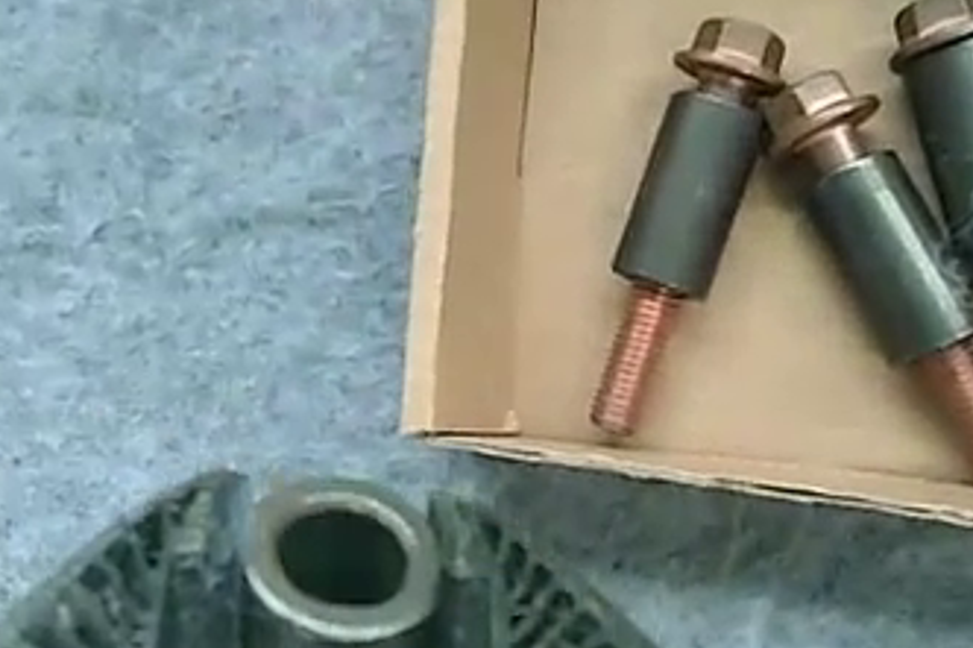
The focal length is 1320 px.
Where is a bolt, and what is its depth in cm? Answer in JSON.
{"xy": [707, 142], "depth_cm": 22.3}
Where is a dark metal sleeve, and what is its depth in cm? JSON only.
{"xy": [341, 567], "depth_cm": 11.7}
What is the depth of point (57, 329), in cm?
27.8
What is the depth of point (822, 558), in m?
0.22
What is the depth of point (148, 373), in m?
0.27
